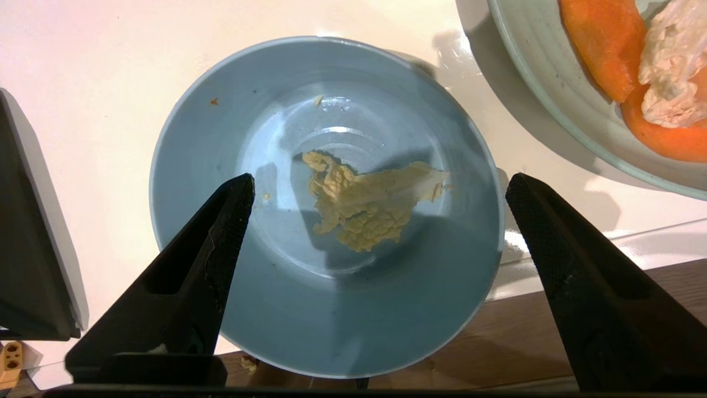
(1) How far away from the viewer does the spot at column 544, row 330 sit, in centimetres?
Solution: roughly 62.8 cm
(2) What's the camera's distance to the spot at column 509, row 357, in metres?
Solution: roughly 0.655 m
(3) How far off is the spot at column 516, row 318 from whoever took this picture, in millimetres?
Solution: roughly 630 mm
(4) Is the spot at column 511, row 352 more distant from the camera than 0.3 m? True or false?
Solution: true
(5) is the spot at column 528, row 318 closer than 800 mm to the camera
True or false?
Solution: true
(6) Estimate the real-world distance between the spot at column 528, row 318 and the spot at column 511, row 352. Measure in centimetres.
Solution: roughly 7.9 cm
